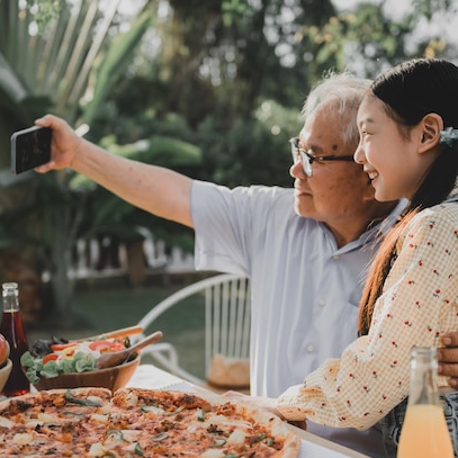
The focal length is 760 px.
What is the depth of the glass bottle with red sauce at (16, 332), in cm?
225.8
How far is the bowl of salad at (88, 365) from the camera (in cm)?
216.2
